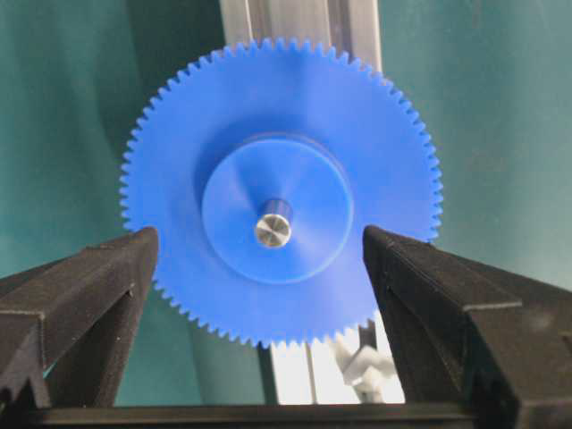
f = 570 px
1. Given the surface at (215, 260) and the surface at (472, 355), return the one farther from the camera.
Given the surface at (215, 260) and the surface at (472, 355), the farther one from the lens is the surface at (215, 260).
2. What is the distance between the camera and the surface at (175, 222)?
Seen from the camera, the surface at (175, 222) lies at a depth of 8.6 inches.
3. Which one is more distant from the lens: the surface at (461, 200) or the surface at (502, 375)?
Looking at the surface at (461, 200) and the surface at (502, 375), the one further back is the surface at (461, 200).
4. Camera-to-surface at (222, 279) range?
The camera's distance to the surface at (222, 279) comes out to 8.8 inches.
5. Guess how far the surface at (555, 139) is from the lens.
The surface at (555, 139) appears at a camera distance of 10.0 inches.
